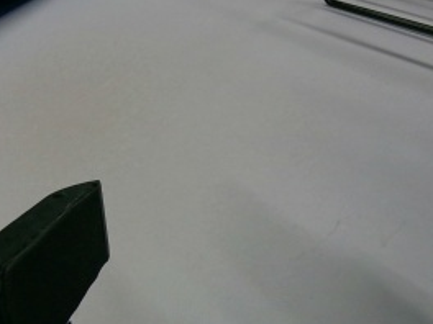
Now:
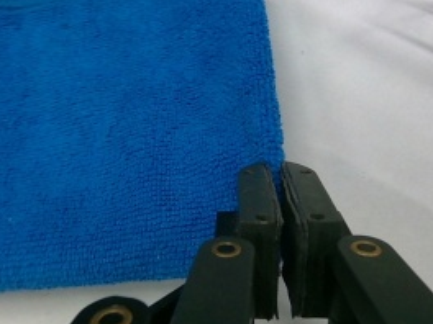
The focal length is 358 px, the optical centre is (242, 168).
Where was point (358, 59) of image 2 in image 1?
[262, 37]
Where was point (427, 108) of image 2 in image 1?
[300, 60]
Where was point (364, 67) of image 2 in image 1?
[265, 41]
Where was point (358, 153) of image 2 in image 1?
[248, 87]
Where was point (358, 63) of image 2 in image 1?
[262, 38]
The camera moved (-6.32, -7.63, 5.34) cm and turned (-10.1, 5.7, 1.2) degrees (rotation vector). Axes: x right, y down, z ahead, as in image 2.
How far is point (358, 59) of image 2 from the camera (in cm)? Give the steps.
Match in image 1: (262, 37)
Lens distortion: small
With the camera's turn undone = (262, 37) rotated by (10.1, -5.7, -1.2) degrees = (223, -40)
Disparity in x = 223 - 358 = -135 px
Pixels from centre = 223 - 242 = -19 px
Depth = (focal length · move right - pixels from centre · move ahead) / disparity = (358 · (-6.32) - (-19) · 5.34) / (-135) = (-2262.56 - (-101.46)) / (-135) = -2161.1 / (-135) = 16.0 cm
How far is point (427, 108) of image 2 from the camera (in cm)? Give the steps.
Match in image 1: (300, 60)
Lens distortion: small
With the camera's turn undone = (300, 60) rotated by (10.1, -5.7, -1.2) degrees = (264, -13)
Disparity in x = 264 - 427 = -163 px
Pixels from centre = 264 - 242 = 22 px
Depth = (focal length · move right - pixels from centre · move ahead) / disparity = (358 · (-6.32) - 22 · 5.34) / (-163) = (-2262.56 - 117.48) / (-163) = -2380.04 / (-163) = 14.6 cm
